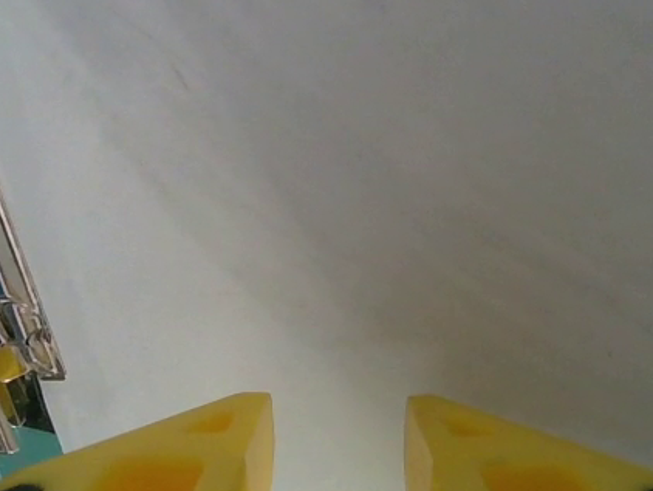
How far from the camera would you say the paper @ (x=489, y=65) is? 8.3 cm
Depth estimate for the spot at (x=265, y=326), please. 11.4 cm
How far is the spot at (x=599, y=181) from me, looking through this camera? 8.3 cm
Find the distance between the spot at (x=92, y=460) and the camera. 7.1 cm
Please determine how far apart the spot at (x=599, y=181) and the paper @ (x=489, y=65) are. 2.2 cm
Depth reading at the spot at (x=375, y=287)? 10.2 cm
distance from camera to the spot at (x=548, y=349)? 9.3 cm
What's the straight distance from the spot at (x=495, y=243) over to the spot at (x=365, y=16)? 3.9 cm
